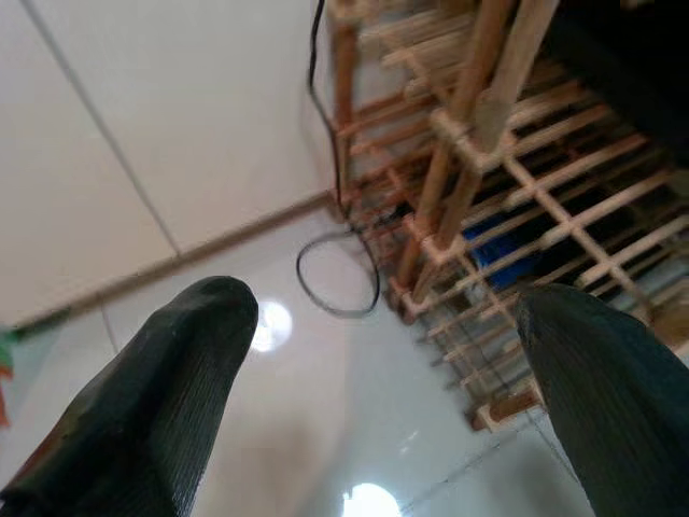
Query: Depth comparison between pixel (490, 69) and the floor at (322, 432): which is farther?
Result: The floor at (322, 432)
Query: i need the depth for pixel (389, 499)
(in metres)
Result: 0.691 m
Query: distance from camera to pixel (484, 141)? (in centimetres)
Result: 39.4 cm
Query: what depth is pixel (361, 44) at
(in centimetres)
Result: 52.6 cm
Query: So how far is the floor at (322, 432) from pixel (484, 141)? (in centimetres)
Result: 55.3 cm
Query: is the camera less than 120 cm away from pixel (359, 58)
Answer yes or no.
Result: Yes
